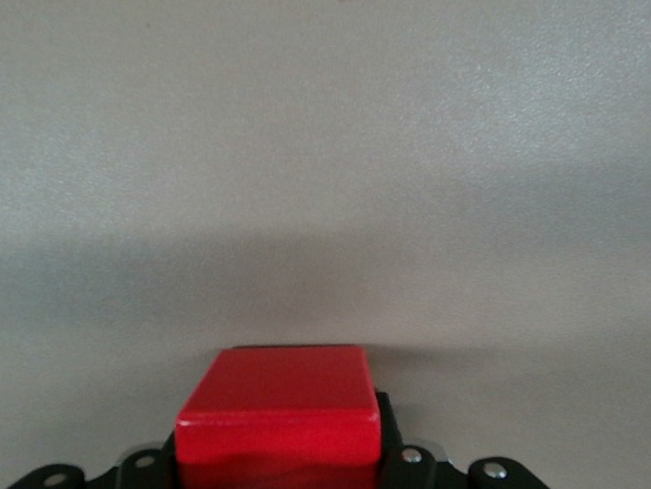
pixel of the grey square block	No grey square block visible.
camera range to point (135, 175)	14.5 cm.
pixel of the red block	(279, 410)
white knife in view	False.
